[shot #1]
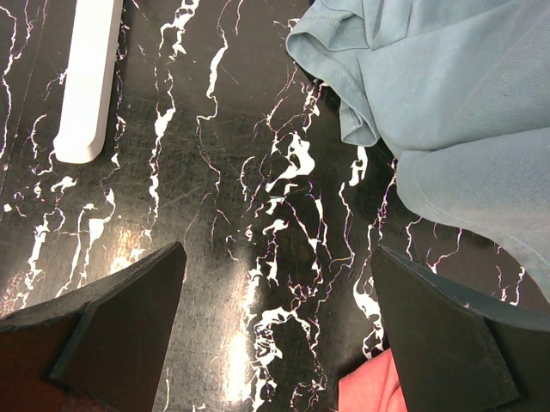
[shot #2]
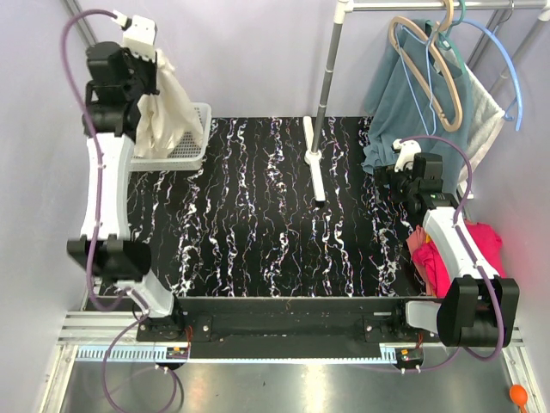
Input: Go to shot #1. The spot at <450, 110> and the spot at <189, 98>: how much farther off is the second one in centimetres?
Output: The gap is 8.3 centimetres.
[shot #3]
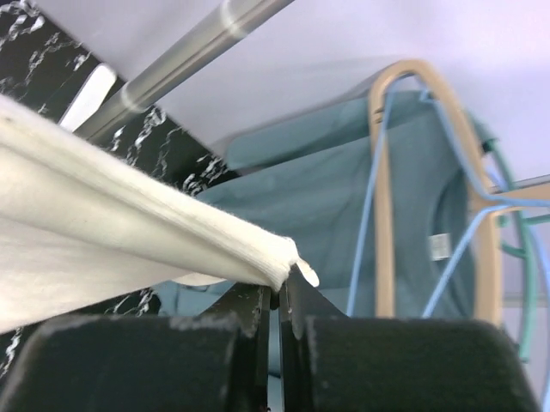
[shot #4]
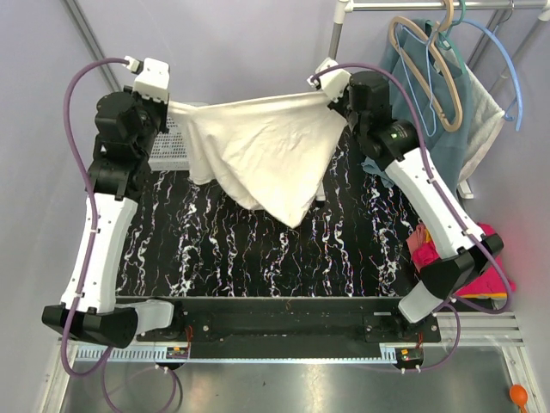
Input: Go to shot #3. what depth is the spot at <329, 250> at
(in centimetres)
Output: It's about 40.9 centimetres away.
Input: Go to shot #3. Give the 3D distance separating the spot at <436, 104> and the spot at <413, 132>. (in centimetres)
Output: Straight line: 3.8 centimetres.
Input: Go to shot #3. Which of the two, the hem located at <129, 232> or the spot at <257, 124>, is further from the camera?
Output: Farther: the spot at <257, 124>
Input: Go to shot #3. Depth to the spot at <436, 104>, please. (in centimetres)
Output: Maybe 35.2 centimetres.
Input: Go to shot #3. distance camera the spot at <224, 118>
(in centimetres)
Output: I'd estimate 57.1 centimetres.
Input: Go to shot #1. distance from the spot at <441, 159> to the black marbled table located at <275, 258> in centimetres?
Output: ~15.5 centimetres
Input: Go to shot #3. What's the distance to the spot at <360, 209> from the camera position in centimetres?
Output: About 39.3 centimetres.
